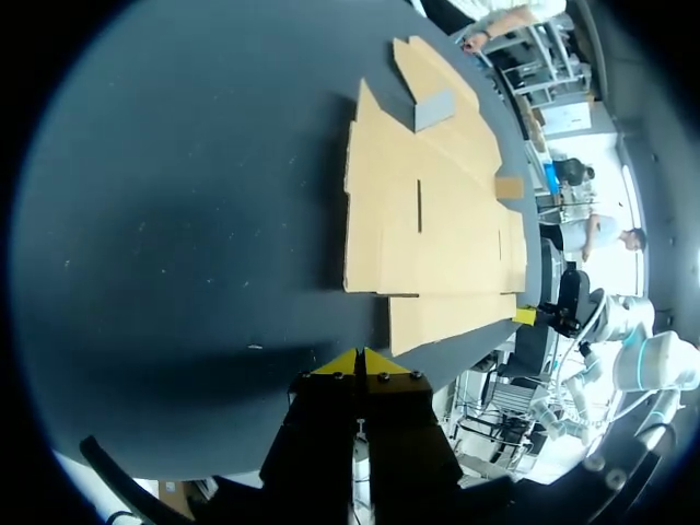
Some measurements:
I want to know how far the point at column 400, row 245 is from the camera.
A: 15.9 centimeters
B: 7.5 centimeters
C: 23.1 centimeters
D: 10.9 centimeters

A

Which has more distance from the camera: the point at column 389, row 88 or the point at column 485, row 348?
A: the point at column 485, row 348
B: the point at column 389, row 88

A

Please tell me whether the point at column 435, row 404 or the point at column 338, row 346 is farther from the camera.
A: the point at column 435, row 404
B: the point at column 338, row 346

A

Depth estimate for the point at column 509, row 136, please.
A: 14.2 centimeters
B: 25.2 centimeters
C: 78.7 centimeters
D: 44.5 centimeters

D

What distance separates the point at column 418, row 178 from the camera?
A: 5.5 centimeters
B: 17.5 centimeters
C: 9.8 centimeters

B

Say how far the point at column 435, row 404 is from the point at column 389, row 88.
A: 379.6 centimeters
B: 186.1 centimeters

B

